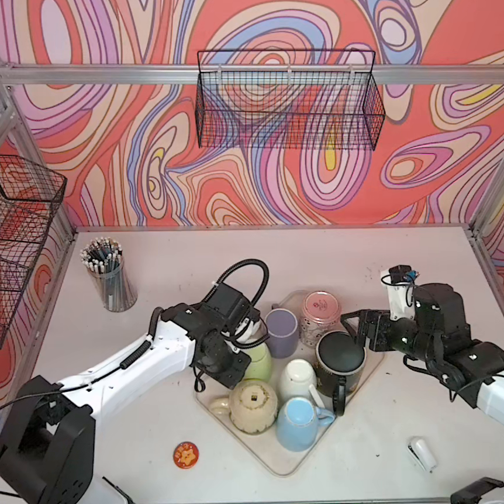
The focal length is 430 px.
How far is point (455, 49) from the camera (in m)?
0.905
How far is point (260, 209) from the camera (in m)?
1.227
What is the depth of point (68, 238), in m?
1.250
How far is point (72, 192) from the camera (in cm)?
116.8
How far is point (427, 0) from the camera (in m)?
0.832
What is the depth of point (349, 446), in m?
0.853
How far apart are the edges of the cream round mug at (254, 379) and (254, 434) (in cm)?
10.1
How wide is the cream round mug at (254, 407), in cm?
10.0
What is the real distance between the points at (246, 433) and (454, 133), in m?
0.853
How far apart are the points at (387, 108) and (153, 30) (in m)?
0.543
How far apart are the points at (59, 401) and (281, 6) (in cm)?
80.3
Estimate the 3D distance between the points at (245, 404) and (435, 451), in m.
0.387
